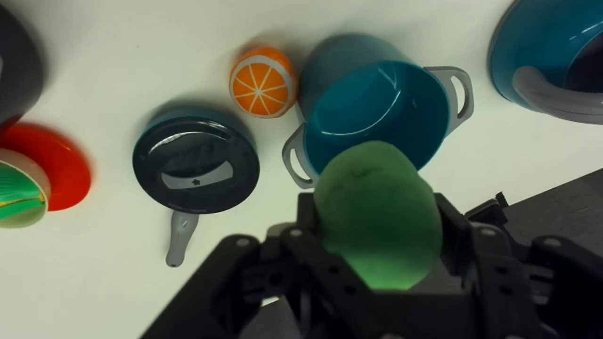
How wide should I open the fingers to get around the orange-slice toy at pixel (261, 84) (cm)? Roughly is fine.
Approx. 5 cm
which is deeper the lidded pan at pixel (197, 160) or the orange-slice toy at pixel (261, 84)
The lidded pan
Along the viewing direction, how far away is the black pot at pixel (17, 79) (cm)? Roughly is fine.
Approx. 23 cm
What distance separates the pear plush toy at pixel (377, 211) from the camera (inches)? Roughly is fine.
Approx. 6 in
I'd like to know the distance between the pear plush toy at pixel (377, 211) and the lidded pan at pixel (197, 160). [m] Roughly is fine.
Approx. 0.21 m
